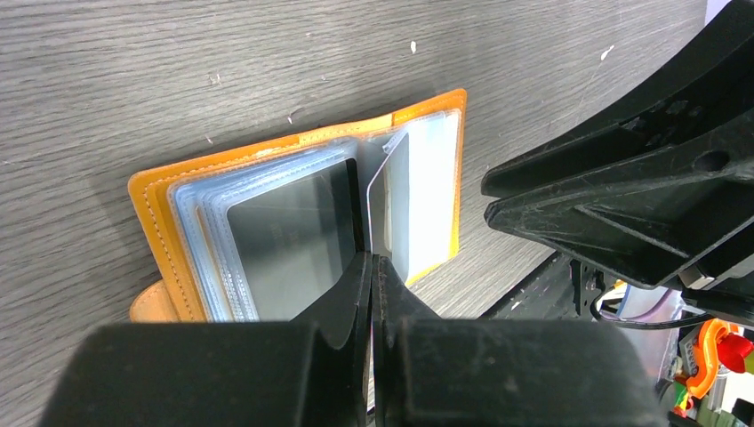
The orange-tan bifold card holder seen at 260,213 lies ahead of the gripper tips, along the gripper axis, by 0.7 cm.
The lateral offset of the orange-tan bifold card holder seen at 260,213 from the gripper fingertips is 3.9 cm left.
